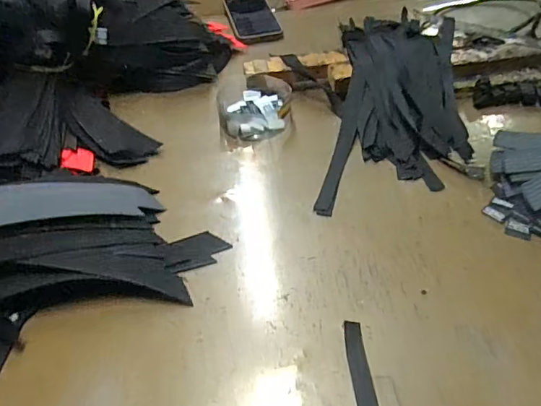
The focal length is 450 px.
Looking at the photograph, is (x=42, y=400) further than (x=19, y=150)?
No

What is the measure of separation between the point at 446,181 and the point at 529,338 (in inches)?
7.67

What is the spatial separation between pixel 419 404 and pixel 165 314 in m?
0.231

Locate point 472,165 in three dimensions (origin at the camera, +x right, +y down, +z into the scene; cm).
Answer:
(23.8, -4.5, 52.8)

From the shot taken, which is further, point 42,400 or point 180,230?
point 180,230

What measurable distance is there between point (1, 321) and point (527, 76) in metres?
0.691

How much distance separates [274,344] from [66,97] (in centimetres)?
41.1

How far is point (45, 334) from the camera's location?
1.336ft

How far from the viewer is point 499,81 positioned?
24.13 inches

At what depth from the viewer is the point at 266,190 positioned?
0.524 metres

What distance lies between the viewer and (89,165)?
0.547 m

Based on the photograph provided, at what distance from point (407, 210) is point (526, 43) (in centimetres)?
35.5

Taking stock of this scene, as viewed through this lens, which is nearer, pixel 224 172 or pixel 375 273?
pixel 375 273

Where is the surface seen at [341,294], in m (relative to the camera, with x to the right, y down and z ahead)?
(0.067, 0.086, 0.422)

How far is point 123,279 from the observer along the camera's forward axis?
43.7 centimetres

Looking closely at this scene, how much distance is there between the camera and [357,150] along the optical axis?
0.559 m

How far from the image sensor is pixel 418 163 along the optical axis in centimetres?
53.7

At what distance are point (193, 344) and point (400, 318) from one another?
18.5 cm

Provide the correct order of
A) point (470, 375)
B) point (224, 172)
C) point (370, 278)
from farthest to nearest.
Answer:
point (224, 172) → point (370, 278) → point (470, 375)

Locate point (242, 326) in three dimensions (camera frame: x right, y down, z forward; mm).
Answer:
(-25, 111, 402)

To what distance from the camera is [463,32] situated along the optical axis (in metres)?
0.670

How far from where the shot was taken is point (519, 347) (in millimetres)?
379

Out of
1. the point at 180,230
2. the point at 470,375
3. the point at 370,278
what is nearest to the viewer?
the point at 470,375
